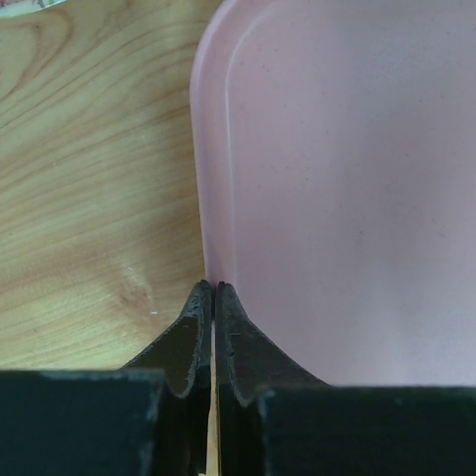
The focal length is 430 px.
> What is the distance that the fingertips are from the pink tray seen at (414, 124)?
approx. 83 mm
